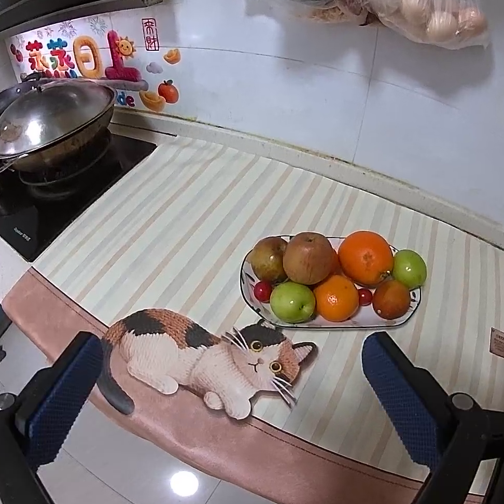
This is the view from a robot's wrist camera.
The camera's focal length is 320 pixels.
> If x increases rightward in the image, is the image x of the printed cat minus the image x of the green apple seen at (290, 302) negative or positive?
negative
> Copying the photo's arrangement of the green apple and the printed cat onto a shelf, which side would the printed cat occupy, left or right?
left
